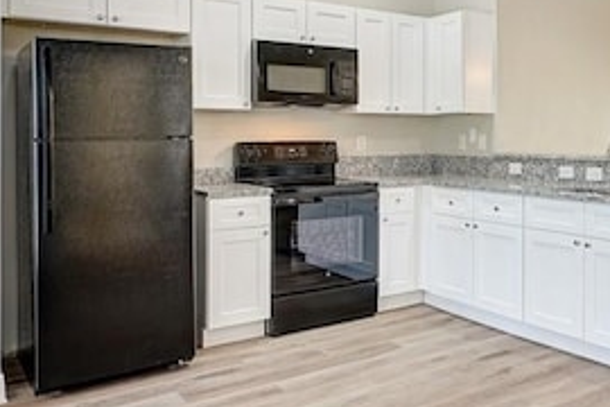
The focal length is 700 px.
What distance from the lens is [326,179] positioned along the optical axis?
5.07 metres

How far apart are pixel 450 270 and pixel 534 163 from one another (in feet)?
3.06

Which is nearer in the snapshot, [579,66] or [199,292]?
[199,292]

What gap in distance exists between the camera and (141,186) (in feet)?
12.7

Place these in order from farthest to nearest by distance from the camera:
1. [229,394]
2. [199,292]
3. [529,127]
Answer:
[529,127] → [199,292] → [229,394]

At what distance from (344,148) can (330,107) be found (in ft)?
1.58

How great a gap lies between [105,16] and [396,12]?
2.25m

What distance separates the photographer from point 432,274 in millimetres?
4919

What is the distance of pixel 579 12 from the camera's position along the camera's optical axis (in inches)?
216

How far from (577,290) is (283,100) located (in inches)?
87.6

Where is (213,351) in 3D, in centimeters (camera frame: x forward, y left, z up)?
(435, 47, -83)

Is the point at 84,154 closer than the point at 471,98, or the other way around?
the point at 84,154

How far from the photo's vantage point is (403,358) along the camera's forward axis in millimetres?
3984

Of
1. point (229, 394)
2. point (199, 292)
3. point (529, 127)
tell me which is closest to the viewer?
point (229, 394)

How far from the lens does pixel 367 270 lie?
4.77 metres

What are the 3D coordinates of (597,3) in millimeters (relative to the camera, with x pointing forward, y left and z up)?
(5592, -2535, 1739)

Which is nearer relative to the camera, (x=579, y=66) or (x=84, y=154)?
(x=84, y=154)

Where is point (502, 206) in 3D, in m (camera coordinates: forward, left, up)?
(4.22, -1.23, -0.03)

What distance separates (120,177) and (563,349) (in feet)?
8.39

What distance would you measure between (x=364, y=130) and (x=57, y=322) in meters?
2.58

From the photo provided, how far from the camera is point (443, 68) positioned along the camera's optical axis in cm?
525

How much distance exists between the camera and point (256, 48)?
15.1 ft

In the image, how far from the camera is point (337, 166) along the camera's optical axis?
17.5ft
